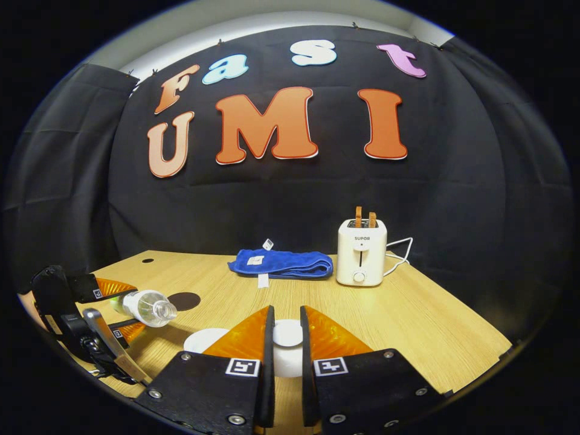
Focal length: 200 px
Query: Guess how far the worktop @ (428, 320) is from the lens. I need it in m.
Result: Approximately 0.229 m.
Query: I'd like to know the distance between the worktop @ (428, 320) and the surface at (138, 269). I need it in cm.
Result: Around 88.3 cm.
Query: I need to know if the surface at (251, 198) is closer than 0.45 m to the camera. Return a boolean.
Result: false
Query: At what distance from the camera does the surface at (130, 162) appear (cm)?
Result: The camera is 70.1 cm from the surface at (130, 162).
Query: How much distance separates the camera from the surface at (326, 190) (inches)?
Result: Around 23.1 in.
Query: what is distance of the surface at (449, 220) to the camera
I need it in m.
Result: Estimated at 0.491 m.
